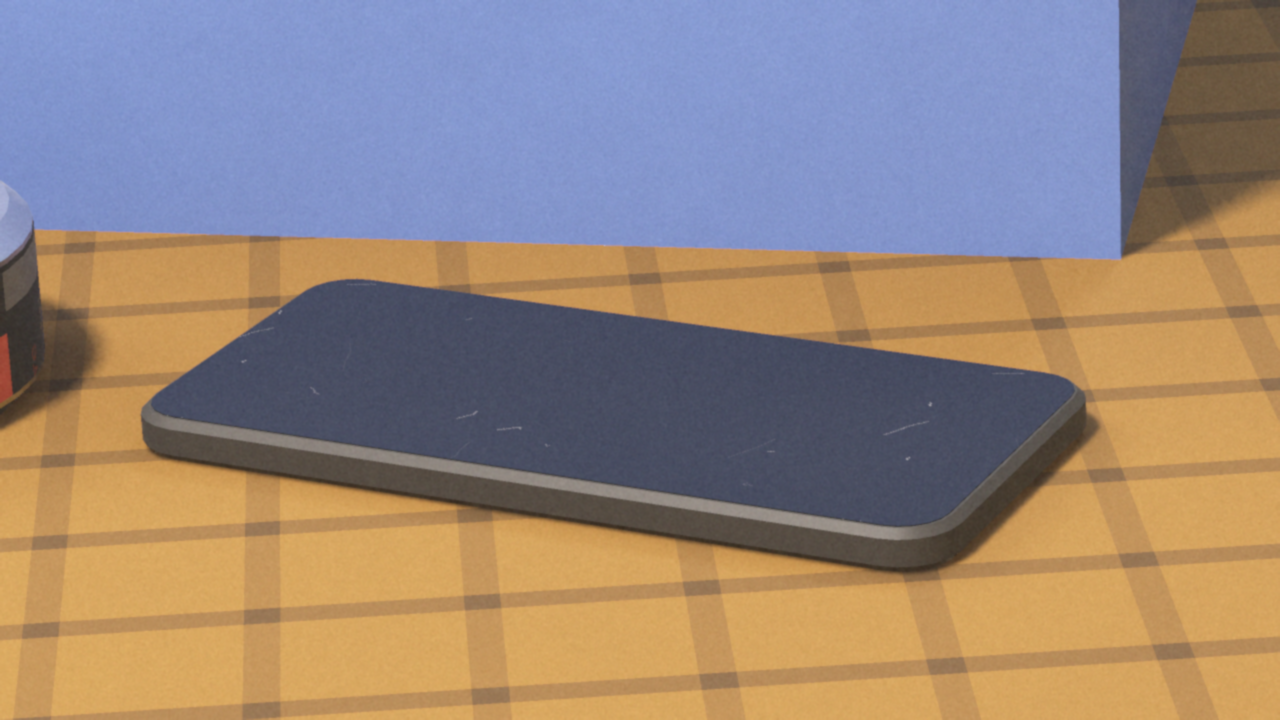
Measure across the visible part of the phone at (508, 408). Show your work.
True size ~ 15.9 cm
Edges: (196, 365), (1032, 480)
Size in the image = sqrt((1032 - 196)**2 + (480 - 365)**2) = 844 px
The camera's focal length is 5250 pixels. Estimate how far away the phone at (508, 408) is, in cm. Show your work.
Distance = focal length * true size / size in the image = 5250 * 15.9 / 844 = 98.9 cm
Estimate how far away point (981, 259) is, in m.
1.02
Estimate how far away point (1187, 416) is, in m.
0.94
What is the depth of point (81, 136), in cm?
104.5
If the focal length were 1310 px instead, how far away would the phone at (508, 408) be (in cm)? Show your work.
Distance = focal length * true size / size in the image = 1310 * 15.9 / 844 = 24.7 cm
